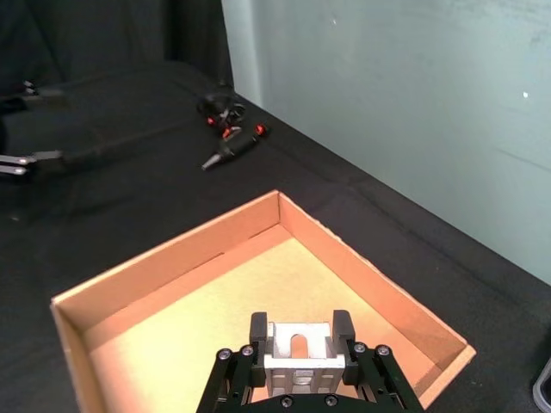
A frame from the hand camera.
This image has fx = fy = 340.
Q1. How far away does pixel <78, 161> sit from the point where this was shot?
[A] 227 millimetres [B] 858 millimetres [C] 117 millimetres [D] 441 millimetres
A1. D

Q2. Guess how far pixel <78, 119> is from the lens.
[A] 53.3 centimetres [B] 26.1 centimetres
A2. A

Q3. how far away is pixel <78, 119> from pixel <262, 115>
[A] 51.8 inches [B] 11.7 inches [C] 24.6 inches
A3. B

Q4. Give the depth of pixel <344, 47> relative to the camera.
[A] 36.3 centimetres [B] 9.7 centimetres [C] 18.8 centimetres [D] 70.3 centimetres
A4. D

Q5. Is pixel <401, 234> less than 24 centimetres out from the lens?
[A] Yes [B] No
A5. B

